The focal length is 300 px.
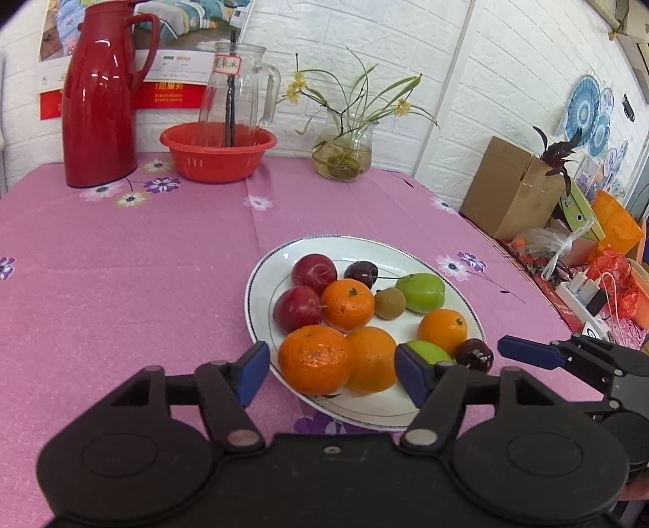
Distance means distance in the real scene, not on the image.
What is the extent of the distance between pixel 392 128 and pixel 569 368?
1.896 feet

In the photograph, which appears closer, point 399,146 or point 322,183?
point 322,183

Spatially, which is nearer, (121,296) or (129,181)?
(121,296)

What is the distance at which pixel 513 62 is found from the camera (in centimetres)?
52.4

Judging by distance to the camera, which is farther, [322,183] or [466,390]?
[322,183]

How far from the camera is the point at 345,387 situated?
19.7 centimetres

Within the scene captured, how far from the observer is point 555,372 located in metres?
0.266

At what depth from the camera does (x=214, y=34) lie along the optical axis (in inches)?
13.37

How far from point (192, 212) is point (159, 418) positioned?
0.323 metres

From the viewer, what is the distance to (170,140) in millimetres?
375

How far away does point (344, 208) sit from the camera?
430 mm

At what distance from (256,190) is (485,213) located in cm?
61.1

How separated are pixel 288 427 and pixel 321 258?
134 millimetres

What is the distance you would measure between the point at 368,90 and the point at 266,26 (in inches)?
9.44

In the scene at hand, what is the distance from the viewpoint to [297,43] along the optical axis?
0.411 meters

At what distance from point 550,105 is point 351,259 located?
35.63 inches

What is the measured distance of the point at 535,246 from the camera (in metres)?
0.646

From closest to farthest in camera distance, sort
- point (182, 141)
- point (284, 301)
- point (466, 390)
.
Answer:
point (466, 390), point (284, 301), point (182, 141)

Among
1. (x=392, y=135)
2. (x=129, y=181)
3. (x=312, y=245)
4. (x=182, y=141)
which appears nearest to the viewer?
(x=312, y=245)

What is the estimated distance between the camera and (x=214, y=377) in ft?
0.280

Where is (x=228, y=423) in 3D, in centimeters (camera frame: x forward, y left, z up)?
(6.4, 2.5, -3.5)

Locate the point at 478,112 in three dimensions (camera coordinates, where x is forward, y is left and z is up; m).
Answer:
(0.611, -0.366, 0.415)

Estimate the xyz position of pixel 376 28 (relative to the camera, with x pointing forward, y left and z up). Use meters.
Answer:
(0.424, -0.083, 0.475)
